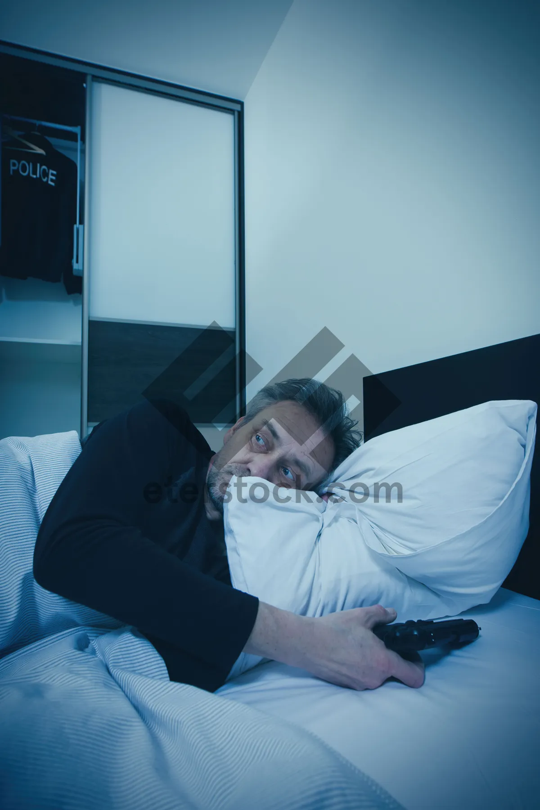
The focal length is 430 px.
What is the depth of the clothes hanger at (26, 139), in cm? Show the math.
Edge pixels: (1, 133), (50, 148)
Physical size ≈ 25.2 cm
Size in pixels = √((50 - 1)² + (148 - 133)²) = 51 px
Distance from the camera = focal length × physical size / size in pixels = 430 × 25.2 / 51 = 212.5 cm
